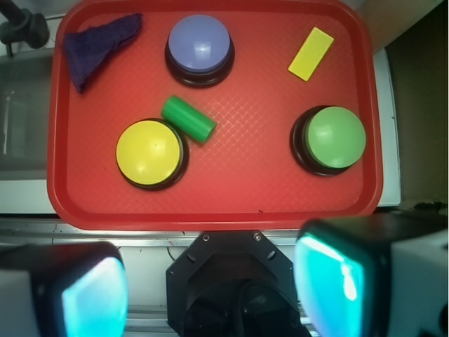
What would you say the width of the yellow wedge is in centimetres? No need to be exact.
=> 3
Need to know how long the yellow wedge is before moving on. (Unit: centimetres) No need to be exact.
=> 6
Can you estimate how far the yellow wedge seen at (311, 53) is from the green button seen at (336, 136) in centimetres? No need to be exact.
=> 11
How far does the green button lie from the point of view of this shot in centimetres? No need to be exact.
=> 25
